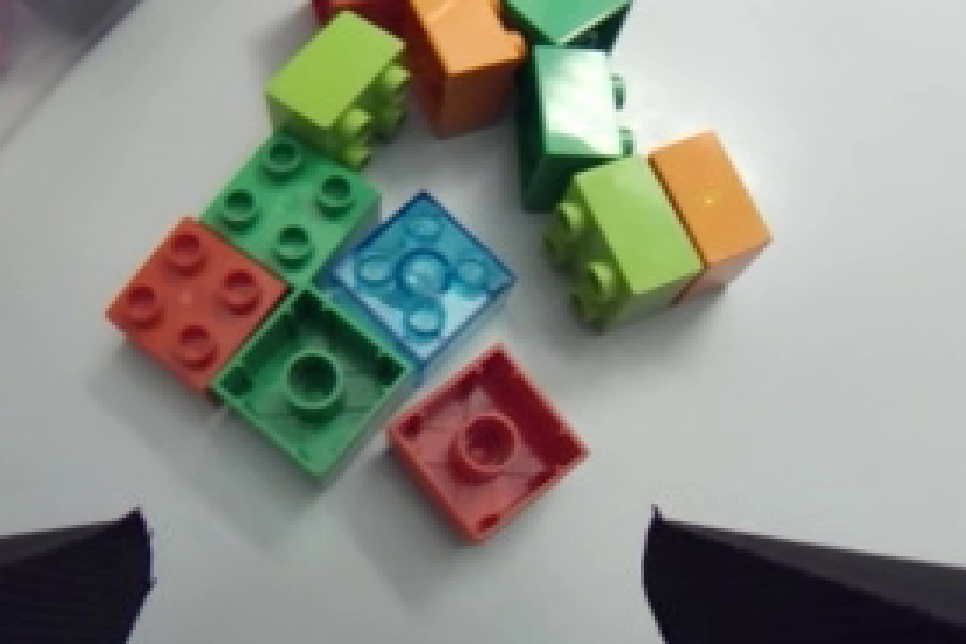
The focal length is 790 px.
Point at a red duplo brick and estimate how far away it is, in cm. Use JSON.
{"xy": [484, 446], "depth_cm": 17.8}
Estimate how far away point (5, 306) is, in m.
0.194
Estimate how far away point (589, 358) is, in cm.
19.5
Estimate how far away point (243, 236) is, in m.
0.181
